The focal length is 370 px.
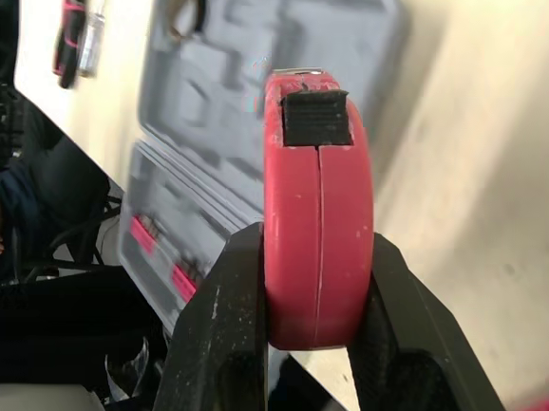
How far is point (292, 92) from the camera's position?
7.8cm

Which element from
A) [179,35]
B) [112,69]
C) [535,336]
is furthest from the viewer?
[112,69]

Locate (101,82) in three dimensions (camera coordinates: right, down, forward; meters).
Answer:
(-0.205, -0.146, 0.436)

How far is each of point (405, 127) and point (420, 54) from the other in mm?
33

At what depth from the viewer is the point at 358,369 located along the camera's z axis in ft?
0.234

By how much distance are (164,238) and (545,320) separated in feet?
0.815

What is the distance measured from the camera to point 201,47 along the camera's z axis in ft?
0.845

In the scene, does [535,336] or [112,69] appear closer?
[535,336]

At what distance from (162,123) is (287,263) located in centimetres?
26.0

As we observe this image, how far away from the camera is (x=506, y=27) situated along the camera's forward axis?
0.146 metres

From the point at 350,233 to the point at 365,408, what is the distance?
0.034m

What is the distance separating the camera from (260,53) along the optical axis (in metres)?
0.221

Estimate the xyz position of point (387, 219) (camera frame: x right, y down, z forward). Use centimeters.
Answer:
(5.6, 0.7, 18.6)

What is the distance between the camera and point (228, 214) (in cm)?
23.3

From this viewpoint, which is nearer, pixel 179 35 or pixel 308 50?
pixel 308 50

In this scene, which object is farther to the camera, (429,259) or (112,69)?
(112,69)

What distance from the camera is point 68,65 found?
470mm

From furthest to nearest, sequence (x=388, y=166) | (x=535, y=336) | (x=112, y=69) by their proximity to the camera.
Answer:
(x=112, y=69), (x=388, y=166), (x=535, y=336)

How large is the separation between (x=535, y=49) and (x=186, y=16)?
213 millimetres

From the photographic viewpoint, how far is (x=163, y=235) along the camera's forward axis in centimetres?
30.0

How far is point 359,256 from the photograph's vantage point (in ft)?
0.202

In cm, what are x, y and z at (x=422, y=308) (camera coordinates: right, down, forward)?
(2.4, 1.7, 6.1)

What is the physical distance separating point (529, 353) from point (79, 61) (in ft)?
1.707
